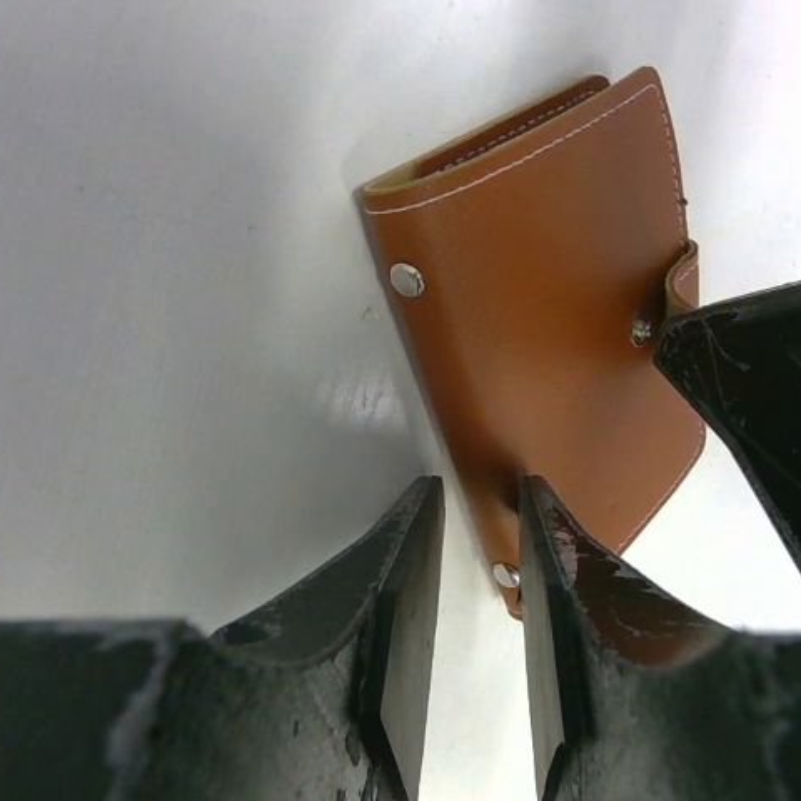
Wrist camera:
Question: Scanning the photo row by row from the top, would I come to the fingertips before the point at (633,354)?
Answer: No

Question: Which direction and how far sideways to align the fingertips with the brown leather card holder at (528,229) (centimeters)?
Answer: Right by 1.1 centimeters

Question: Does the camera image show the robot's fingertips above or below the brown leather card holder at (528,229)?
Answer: Below

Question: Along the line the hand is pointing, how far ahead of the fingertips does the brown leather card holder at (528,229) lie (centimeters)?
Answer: 3.1 centimeters

